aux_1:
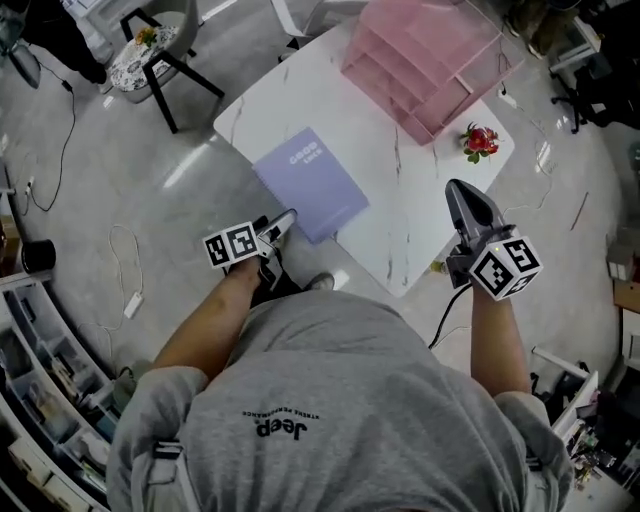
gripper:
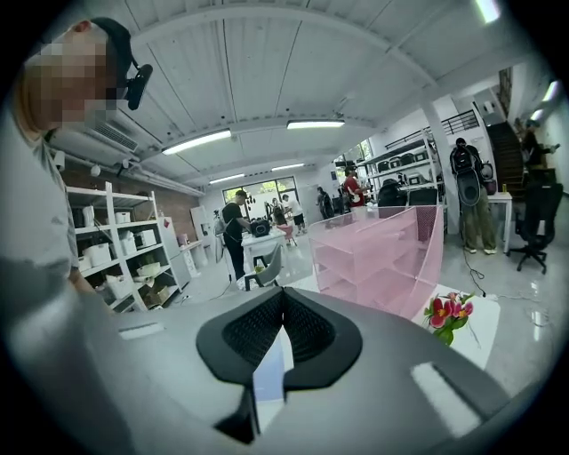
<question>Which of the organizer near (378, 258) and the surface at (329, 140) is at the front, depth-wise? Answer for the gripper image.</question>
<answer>The organizer near (378, 258).</answer>
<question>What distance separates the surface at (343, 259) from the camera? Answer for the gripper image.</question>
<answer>30 centimeters.</answer>
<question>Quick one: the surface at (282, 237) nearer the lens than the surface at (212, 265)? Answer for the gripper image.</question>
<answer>Yes.</answer>
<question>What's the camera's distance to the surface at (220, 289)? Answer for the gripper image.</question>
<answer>222 centimeters.</answer>
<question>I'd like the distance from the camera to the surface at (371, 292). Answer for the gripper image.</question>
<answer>28 centimeters.</answer>
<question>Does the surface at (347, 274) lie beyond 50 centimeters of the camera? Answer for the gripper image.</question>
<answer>No.</answer>
